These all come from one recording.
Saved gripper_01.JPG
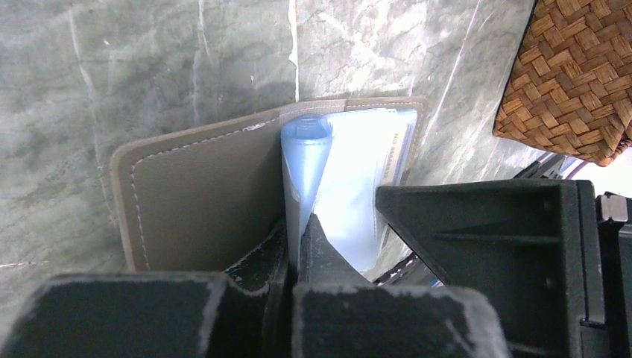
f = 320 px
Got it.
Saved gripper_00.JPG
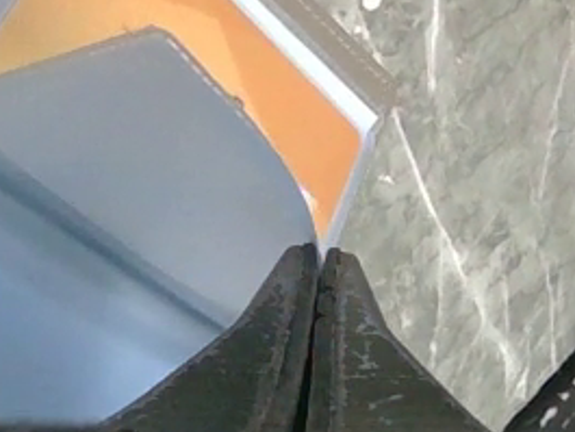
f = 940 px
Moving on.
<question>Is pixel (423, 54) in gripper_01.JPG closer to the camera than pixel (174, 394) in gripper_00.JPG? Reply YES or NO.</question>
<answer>NO</answer>
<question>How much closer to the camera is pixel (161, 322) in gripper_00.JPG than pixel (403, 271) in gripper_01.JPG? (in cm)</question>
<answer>8</answer>
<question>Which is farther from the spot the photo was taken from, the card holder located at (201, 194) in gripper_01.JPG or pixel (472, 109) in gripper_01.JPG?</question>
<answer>pixel (472, 109) in gripper_01.JPG</answer>
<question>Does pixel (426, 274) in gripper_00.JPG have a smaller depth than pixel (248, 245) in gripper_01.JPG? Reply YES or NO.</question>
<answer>NO</answer>
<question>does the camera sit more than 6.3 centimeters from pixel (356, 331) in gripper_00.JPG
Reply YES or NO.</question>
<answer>YES</answer>
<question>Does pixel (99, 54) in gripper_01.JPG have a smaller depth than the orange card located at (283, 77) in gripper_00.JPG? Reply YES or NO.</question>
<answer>YES</answer>
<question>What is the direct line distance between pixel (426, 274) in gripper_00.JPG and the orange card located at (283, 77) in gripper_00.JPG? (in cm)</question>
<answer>7</answer>
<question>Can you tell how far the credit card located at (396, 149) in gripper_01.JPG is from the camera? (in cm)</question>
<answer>18</answer>
